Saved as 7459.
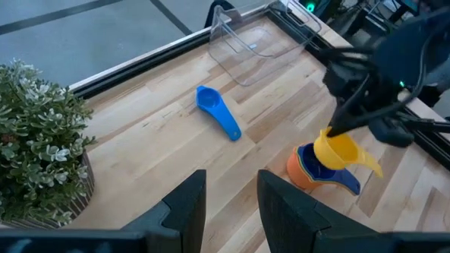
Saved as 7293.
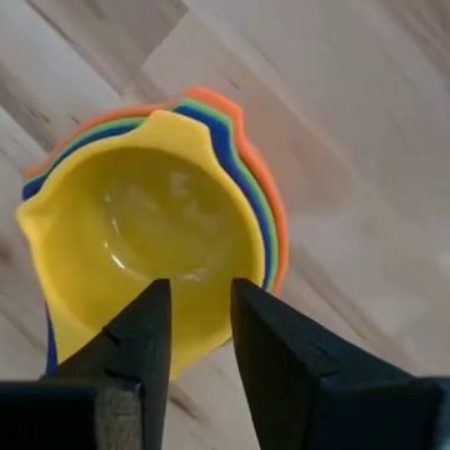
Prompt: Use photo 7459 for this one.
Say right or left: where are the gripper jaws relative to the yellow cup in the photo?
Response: Left

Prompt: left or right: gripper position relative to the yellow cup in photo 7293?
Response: Right

